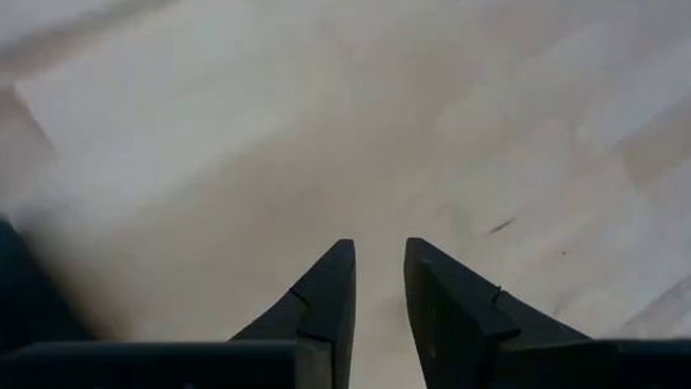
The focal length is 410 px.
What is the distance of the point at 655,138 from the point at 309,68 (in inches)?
11.58

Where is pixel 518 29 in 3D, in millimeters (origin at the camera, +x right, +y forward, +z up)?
(128, 301, 122)

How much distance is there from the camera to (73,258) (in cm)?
24.3

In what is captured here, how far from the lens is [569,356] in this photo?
3.8 centimetres

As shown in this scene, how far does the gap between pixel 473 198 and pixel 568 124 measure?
0.099 meters

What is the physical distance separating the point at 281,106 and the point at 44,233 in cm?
16.1

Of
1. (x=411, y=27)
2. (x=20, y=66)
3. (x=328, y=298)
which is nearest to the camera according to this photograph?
(x=328, y=298)

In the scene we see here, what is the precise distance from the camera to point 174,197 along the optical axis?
25.4 centimetres

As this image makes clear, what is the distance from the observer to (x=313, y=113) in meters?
0.270

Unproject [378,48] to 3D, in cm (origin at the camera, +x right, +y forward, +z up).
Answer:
(2.2, 27.6, 9.9)

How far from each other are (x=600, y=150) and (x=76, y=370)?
0.376 m

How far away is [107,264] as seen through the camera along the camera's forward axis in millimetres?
248

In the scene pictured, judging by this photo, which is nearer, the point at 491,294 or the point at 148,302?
the point at 491,294

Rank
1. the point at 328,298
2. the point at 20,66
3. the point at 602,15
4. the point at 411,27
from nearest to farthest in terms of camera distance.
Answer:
the point at 328,298, the point at 20,66, the point at 411,27, the point at 602,15

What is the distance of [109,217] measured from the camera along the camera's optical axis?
0.806ft

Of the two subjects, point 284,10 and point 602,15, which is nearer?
point 284,10

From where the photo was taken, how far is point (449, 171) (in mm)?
298

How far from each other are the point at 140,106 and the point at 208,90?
41 millimetres

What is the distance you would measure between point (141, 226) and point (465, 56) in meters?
0.247

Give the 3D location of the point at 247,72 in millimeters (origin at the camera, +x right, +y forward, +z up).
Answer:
(-62, 257, 77)

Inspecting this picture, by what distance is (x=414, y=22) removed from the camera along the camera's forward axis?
0.281m

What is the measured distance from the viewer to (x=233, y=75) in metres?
0.255

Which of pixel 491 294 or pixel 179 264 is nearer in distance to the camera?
pixel 491 294
